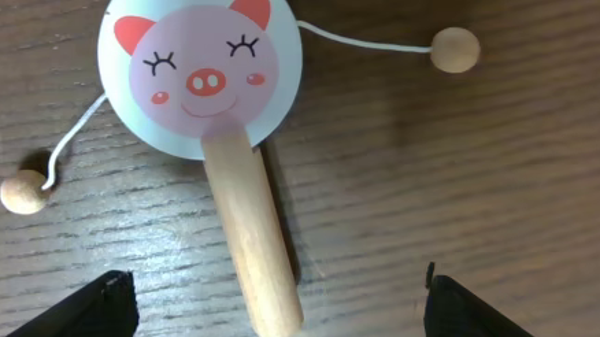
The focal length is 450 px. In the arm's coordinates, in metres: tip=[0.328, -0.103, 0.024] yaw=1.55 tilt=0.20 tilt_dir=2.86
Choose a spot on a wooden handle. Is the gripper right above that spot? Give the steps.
Wooden handle: pixel (234, 166)
Where the gripper would land: (270, 259)
Error right in the image ≈ -0.009 m
Error up in the image ≈ 0.026 m
Image right, in the arm's axes = (cos(yaw), sin(yaw)) = (cos(1.55), sin(1.55)) = (0.021, 1.000)
Image up, in the arm's axes = (-sin(yaw), cos(yaw)) = (-1.000, 0.021)
Move = error right × image right + error up × image up = -0.009 × (0.021, 1.000) + 0.026 × (-1.000, 0.021) = (-0.026, -0.008) m
Goal = tip + move = (0.328, -0.103) + (-0.026, -0.008) = (0.302, -0.111) m
Distance to move = √((-0.026)² + (-0.008)²) = 0.027 m
Lined up (within 0.02 m)? 0.027 ≥ 0.02, so no
